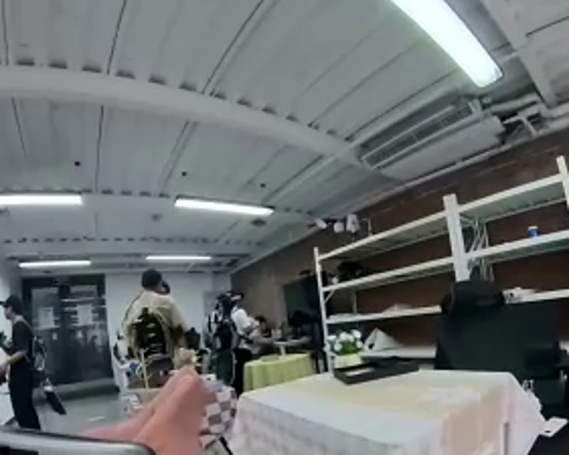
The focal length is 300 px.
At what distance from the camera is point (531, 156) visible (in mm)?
2377

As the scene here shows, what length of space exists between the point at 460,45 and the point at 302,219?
383.0 centimetres

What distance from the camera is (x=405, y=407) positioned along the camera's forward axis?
0.62m

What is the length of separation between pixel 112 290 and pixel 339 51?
5.78 metres

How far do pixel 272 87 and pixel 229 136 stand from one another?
78.9 cm

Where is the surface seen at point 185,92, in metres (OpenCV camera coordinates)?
(-0.779, -1.057, 2.427)

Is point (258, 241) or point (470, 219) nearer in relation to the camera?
point (470, 219)

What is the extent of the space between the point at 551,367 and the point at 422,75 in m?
2.42

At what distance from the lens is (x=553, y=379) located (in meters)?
1.26

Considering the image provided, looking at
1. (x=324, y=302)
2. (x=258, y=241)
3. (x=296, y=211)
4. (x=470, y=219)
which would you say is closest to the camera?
(x=470, y=219)

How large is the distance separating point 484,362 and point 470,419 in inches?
31.23

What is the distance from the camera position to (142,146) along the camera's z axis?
3.10 meters

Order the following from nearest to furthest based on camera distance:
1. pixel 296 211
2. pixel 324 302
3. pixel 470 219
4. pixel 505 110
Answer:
pixel 505 110 < pixel 470 219 < pixel 324 302 < pixel 296 211

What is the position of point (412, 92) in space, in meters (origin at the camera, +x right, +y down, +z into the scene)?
(1.045, -1.238, 2.536)

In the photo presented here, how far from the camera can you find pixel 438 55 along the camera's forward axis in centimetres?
210.8

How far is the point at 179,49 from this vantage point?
208.6 cm

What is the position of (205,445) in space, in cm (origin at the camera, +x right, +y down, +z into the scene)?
(-55.5, 128.9, 158.6)

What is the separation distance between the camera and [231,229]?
5753 mm

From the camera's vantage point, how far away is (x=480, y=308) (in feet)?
4.18

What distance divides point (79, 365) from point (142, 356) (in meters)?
4.96

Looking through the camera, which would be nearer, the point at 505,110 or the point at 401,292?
the point at 505,110

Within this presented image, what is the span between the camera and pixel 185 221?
5.14 metres

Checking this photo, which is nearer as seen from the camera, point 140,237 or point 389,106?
point 389,106
